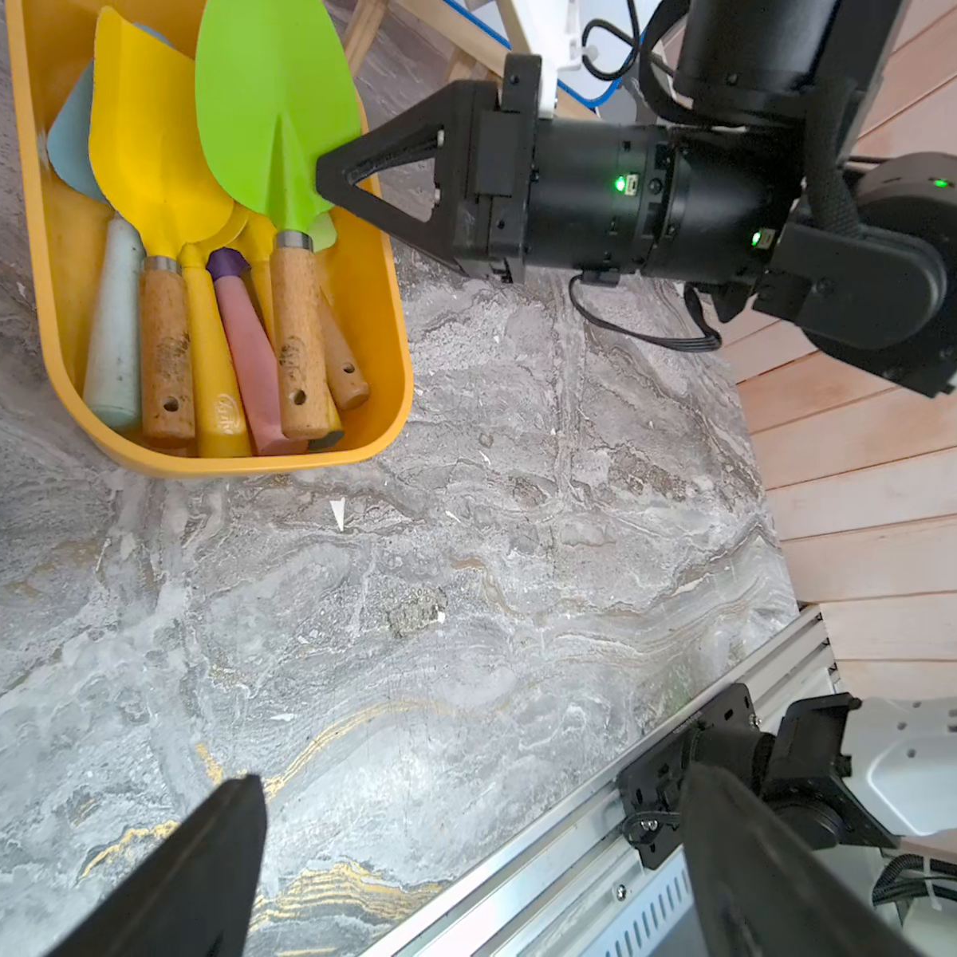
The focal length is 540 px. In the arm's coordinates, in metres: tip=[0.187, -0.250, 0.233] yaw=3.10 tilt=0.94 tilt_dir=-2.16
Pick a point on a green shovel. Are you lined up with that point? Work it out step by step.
Green shovel: at (273, 107)
Spot straight below the gripper: (217, 709)
Offset right in the picture ≈ -0.027 m (measured parallel to the ground, though from here the point appears right of the landing spot)
Offset up in the picture ≈ 0.243 m
Picture right, in the arm's axes = (cos(yaw), sin(yaw)) = (cos(3.10), sin(3.10)) = (-0.999, 0.042)
Picture up, in the arm's axes = (-sin(yaw), cos(yaw)) = (-0.042, -0.999)
Move = offset right * picture right + offset up * picture up = -0.027 * (-0.999, 0.042) + 0.243 * (-0.042, -0.999) = (0.017, -0.244) m
Goal = tip + move = (0.187, -0.250) + (0.017, -0.244) = (0.204, -0.494) m
Length of the move = sqrt(0.017^2 + (-0.244)^2) = 0.245 m
Lined up (within 0.02 m)? 0.245 >= 0.02, so no
